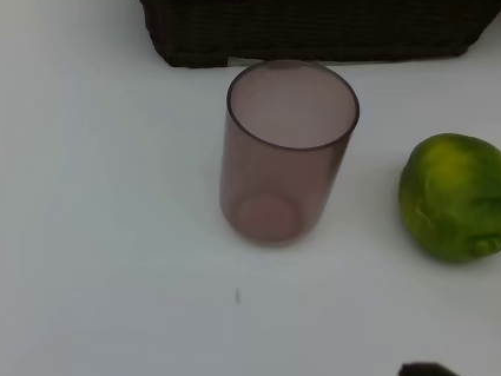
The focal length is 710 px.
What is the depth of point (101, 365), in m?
0.39
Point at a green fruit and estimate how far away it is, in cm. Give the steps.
Position in the image: (460, 191)
Edges: (460, 136), (460, 261)
Size in the image = 261 - 136 = 125 px
Real size ~ 7.4 cm
Depth = focal length * real size / size in the image = 710 * 7.4 / 125 = 42.0 cm
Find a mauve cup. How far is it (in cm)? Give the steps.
Position in the image: (292, 117)
Edges: (282, 243), (296, 62)
Size in the image = sqrt((296 - 282)**2 + (243 - 62)**2) = 182 px
Real size ~ 10.6 cm
Depth = focal length * real size / size in the image = 710 * 10.6 / 182 = 41.4 cm
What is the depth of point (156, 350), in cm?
39.6
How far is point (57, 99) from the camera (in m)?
0.51
